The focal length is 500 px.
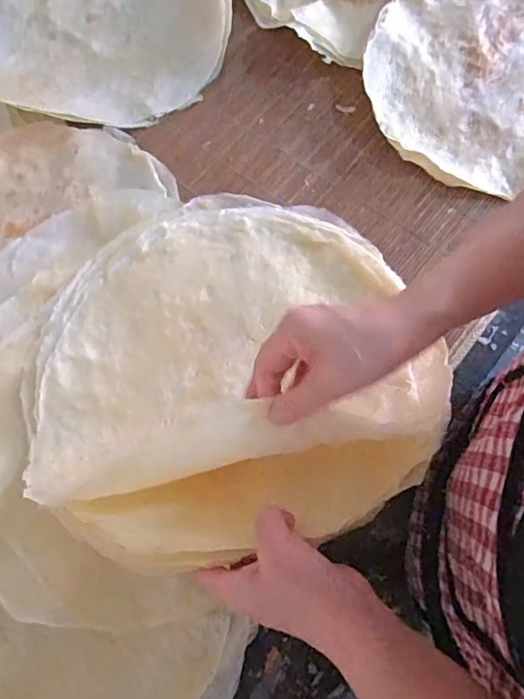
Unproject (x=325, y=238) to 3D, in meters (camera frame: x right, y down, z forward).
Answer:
(0.066, -0.114, 0.506)

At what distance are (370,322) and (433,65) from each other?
41.3 cm

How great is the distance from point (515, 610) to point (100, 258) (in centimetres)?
46.7

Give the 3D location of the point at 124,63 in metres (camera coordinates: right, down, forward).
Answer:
(-0.173, -0.360, 0.624)

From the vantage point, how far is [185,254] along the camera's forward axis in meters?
0.520

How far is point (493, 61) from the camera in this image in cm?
53.4

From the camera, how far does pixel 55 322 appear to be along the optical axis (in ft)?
1.693

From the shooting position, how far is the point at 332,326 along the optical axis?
29.8 centimetres

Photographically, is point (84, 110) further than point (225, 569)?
Yes

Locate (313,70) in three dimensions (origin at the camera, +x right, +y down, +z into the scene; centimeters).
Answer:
(6.2, -33.1, 57.5)

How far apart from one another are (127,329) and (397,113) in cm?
37.2

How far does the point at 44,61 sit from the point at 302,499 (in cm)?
63.0

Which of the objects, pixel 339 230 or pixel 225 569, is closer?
pixel 225 569

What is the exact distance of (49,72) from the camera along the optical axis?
0.634m

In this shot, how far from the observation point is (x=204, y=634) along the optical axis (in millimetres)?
417

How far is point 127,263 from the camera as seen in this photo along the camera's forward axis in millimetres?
522

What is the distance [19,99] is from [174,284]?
330mm

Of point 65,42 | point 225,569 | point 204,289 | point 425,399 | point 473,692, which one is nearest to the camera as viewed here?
point 473,692

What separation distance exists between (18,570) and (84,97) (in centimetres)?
52.2

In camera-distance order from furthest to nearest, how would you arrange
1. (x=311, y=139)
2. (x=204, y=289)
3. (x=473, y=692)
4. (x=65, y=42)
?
(x=65, y=42) → (x=311, y=139) → (x=204, y=289) → (x=473, y=692)

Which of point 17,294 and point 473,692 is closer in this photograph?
point 473,692

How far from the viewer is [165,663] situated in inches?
16.24

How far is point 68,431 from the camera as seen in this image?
1.554 feet
